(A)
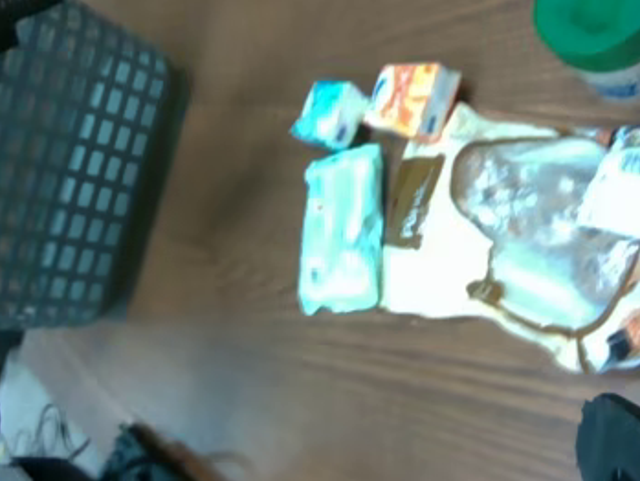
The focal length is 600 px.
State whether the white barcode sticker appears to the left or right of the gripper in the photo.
right
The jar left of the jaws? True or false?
false
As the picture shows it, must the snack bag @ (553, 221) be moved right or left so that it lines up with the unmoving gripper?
left
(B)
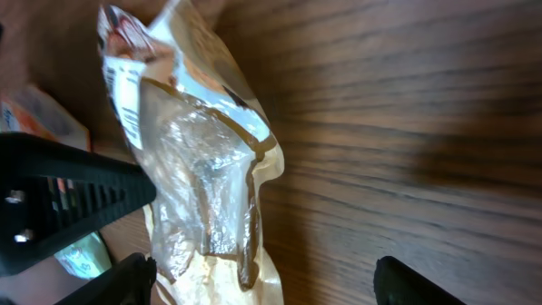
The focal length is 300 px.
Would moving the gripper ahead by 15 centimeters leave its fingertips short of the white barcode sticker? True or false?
false
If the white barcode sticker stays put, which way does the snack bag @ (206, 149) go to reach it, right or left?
left
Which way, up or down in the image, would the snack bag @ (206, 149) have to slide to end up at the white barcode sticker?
up
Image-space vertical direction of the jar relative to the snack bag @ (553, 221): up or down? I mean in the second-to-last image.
up
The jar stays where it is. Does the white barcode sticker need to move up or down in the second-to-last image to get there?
up
